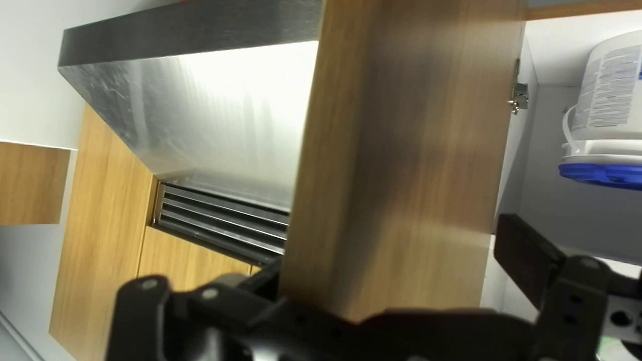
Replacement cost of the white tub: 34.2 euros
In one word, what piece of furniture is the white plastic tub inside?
Cabinet
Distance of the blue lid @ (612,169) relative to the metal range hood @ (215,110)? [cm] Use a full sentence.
The distance of the metal range hood @ (215,110) from the blue lid @ (612,169) is about 55.3cm.
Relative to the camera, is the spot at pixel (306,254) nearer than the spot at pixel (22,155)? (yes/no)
yes
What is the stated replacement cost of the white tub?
34.2 euros
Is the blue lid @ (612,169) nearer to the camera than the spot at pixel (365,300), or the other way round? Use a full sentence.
In the depth comparison of the spot at pixel (365,300) and the blue lid @ (612,169), the closer one is the spot at pixel (365,300).
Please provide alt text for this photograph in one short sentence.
A black gripper is in front of an open wooden cabinet door, with a white tub on one side and a brushed metal surface on the other.
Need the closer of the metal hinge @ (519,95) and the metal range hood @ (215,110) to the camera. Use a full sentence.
Looking at the metal hinge @ (519,95) and the metal range hood @ (215,110), what sits nearer the lens is the metal hinge.
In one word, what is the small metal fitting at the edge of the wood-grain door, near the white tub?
Hinge
